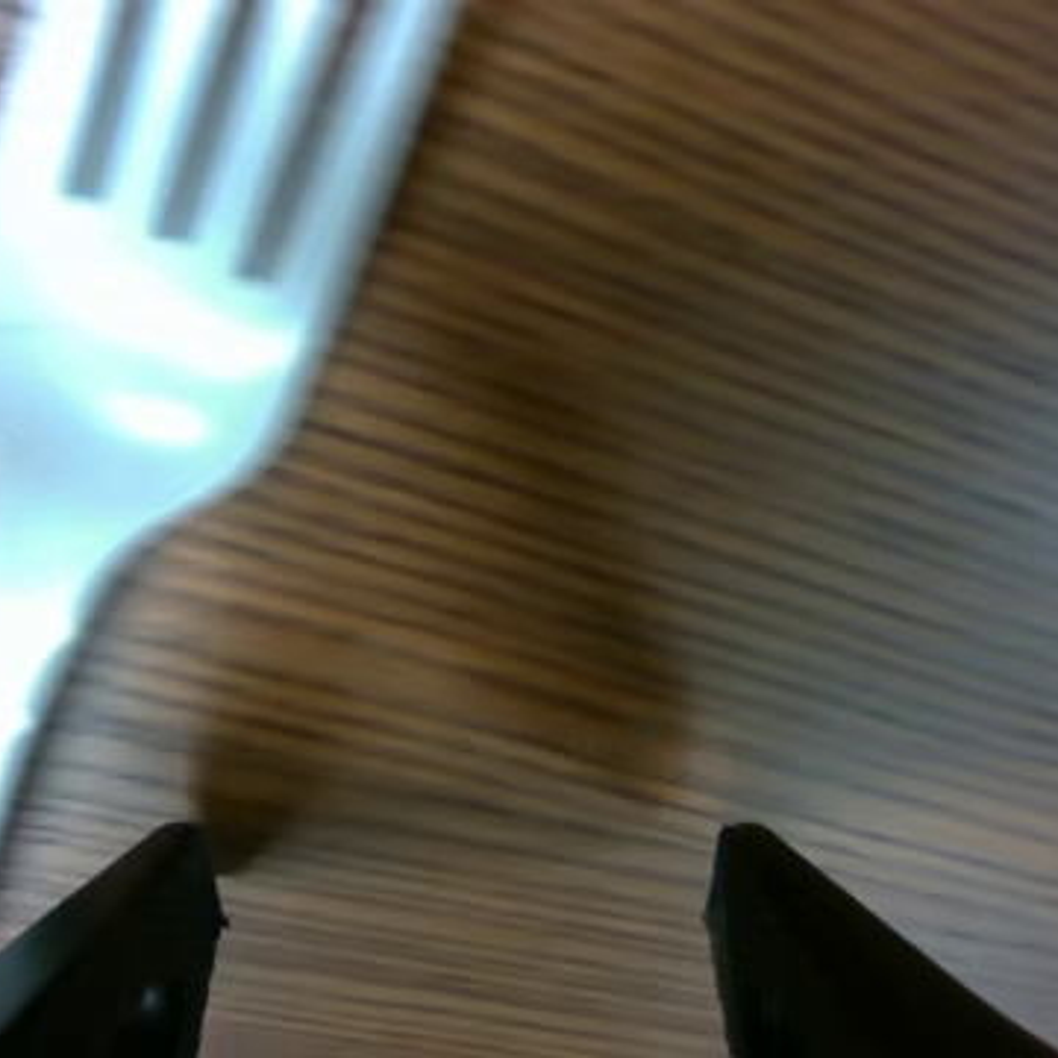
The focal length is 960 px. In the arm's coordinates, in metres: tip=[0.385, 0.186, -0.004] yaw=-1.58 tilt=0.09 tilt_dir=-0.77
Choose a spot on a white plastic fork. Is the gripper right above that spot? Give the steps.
White plastic fork: pixel (92, 327)
Going straight down, the gripper lands at: (458, 816)
Offset right in the picture ≈ -0.030 m
Offset up in the picture ≈ 0.053 m
Picture right, in the arm's axes = (cos(yaw), sin(yaw)) = (cos(-1.58), sin(-1.58)) = (-0.009, -1.000)
Picture up, in the arm's axes = (-sin(yaw), cos(yaw)) = (1.000, -0.009)
Move = offset right × picture right + offset up × picture up = -0.030 × (-0.009, -1.000) + 0.053 × (1.000, -0.009) = (0.053, 0.030) m
Goal = tip + move = (0.385, 0.186) + (0.053, 0.030) = (0.438, 0.216) m
Length of the move = √(0.053² + 0.030²) = 0.061 m
Lined up (within 0.02 m)? 0.061 ≥ 0.02, so no
